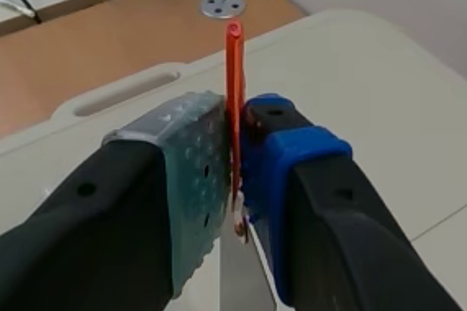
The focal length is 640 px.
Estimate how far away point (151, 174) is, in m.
0.099
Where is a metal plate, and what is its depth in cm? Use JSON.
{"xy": [215, 5], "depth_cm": 107.0}
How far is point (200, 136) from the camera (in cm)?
11.7
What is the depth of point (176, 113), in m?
0.116
